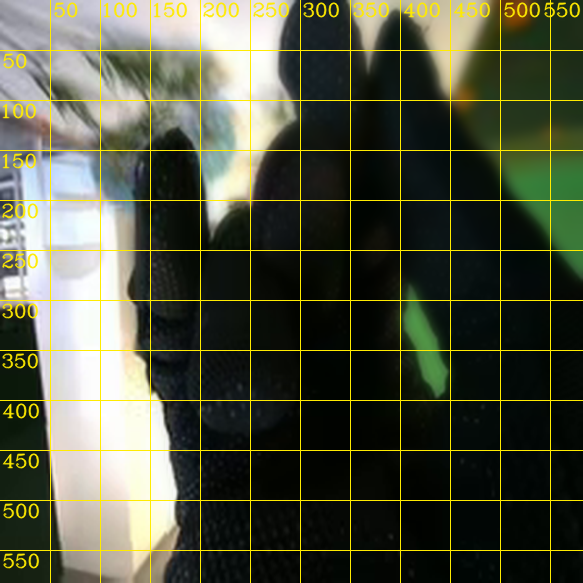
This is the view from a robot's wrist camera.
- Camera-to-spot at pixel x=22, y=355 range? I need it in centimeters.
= 60.0
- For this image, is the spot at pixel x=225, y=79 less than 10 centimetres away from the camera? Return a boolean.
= False
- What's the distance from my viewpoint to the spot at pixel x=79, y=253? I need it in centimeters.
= 241.6
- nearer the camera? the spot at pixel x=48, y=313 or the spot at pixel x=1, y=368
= spot at pixel x=1, y=368
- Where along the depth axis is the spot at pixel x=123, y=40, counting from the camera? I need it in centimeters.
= 14.1
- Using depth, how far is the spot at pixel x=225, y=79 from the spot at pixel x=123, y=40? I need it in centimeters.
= 5.2
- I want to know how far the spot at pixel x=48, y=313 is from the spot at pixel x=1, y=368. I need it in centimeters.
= 248.8
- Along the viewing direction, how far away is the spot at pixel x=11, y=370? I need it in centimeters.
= 58.4
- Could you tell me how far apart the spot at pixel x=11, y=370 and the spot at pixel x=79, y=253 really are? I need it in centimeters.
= 221.4
